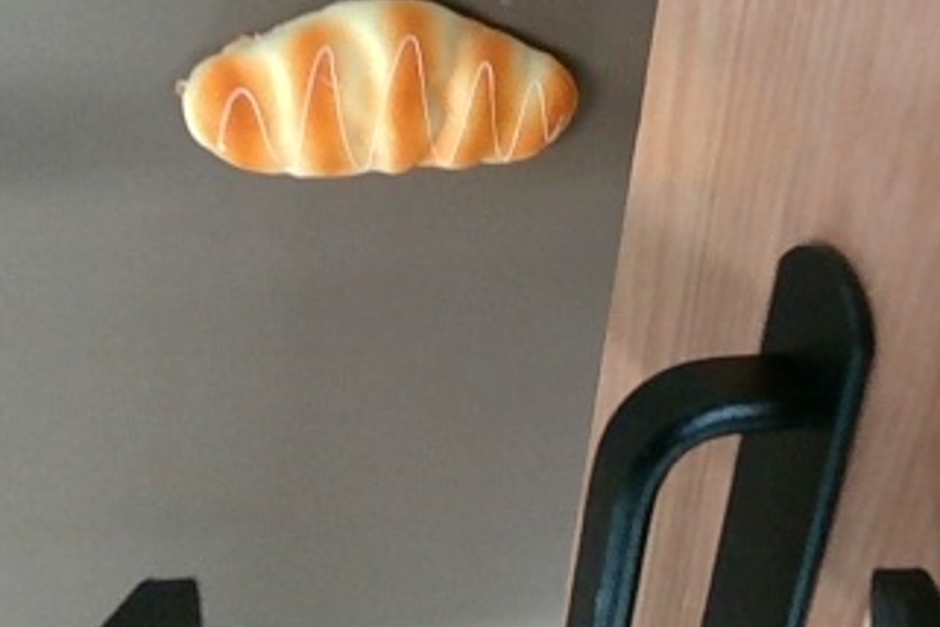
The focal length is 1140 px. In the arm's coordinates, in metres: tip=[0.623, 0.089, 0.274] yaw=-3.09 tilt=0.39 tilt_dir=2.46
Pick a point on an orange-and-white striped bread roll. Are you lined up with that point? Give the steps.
Orange-and-white striped bread roll: at (376, 83)
Going straight down, the gripper lands at: (355, 46)
Error right in the image ≈ 0.005 m
Error up in the image ≈ -0.012 m
Image right, in the arm's axes = (cos(yaw), sin(yaw)) = (cos(-3.09), sin(-3.09)) = (-0.999, -0.052)
Image up, in the arm's axes = (-sin(yaw), cos(yaw)) = (0.052, -0.999)
Move = error right × image right + error up × image up = 0.005 × (-0.999, -0.052) + (-0.012) × (0.052, -0.999) = (-0.006, 0.012) m
Target = tip + move = (0.623, 0.089) + (-0.006, 0.012) = (0.617, 0.101) m
Length of the move = √((-0.006)² + 0.012²) = 0.013 m
Lined up (within 0.02 m)? 0.013 < 0.02, so yes
